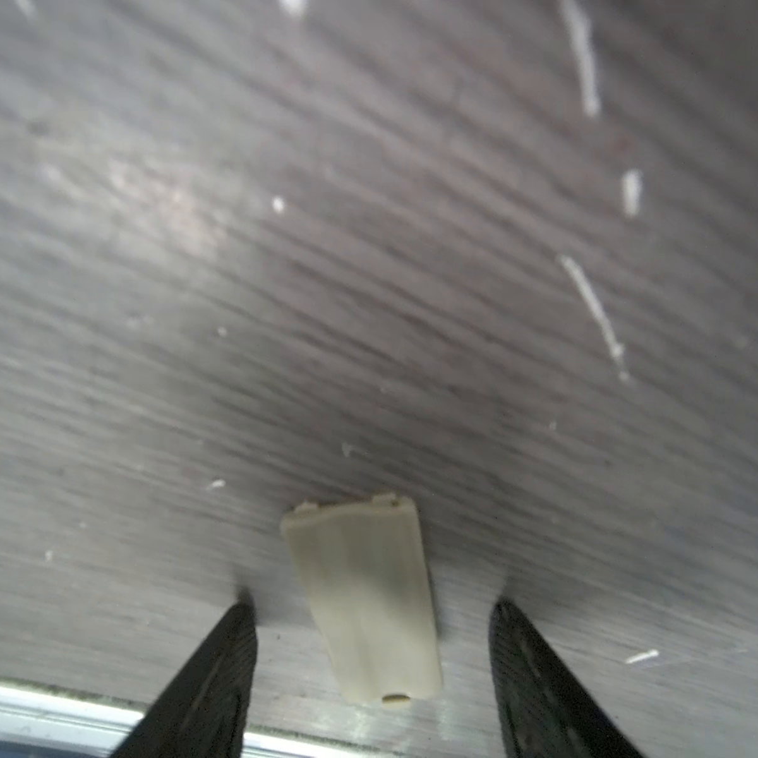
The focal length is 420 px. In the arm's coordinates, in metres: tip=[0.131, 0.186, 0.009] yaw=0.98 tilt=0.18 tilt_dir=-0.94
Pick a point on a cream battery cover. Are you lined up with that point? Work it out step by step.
Cream battery cover: pixel (363, 591)
Spot straight below the gripper: (369, 627)
Offset right in the picture ≈ -0.001 m
Offset up in the picture ≈ 0.017 m
Picture right, in the arm's axes = (cos(yaw), sin(yaw)) = (cos(0.98), sin(0.98)) = (0.557, 0.830)
Picture up, in the arm's axes = (-sin(yaw), cos(yaw)) = (-0.830, 0.557)
Move = offset right × picture right + offset up × picture up = -0.001 × (0.557, 0.830) + 0.017 × (-0.830, 0.557) = (-0.015, 0.009) m
New position = tip + move = (0.131, 0.186) + (-0.015, 0.009) = (0.116, 0.195) m
Distance to move = √((-0.015)² + 0.009²) = 0.017 m
Lined up (within 0.02 m)? 0.017 < 0.02, so yes
